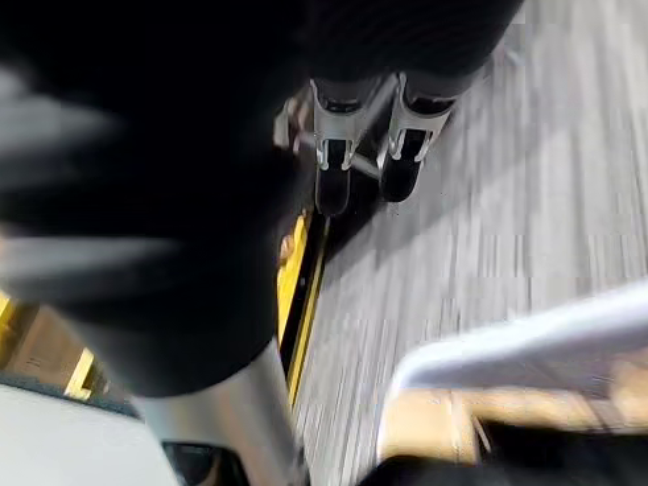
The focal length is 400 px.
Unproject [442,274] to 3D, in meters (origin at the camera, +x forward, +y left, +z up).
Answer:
(1.161, -0.340, -0.092)

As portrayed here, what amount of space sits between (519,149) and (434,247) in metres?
0.35

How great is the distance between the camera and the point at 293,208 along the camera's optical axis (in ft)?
0.28

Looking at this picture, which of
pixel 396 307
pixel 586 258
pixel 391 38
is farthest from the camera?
pixel 396 307

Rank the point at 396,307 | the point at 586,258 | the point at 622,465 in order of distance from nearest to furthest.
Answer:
the point at 622,465 → the point at 586,258 → the point at 396,307

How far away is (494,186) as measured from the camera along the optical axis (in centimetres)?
108.4

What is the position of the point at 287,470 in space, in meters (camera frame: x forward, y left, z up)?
(0.131, 0.013, -0.079)

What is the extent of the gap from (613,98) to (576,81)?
0.440ft

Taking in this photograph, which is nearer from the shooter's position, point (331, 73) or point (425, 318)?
point (331, 73)

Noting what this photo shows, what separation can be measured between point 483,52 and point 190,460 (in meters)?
0.12

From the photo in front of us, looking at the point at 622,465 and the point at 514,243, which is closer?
the point at 622,465

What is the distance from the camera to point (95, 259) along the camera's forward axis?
0.219 ft

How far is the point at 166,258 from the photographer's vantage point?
0.08 meters

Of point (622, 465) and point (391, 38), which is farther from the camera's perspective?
point (622, 465)

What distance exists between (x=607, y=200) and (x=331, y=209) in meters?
0.81

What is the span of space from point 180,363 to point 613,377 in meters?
0.26

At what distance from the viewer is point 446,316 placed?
1.07 meters

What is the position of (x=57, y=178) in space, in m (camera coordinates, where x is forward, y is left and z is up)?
(0.059, 0.041, 0.010)

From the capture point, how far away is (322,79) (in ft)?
0.27

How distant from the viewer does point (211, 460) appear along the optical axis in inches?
4.42

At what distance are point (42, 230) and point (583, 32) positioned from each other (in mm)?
1218

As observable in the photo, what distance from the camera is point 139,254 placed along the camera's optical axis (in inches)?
2.69

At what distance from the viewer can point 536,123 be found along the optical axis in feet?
3.36
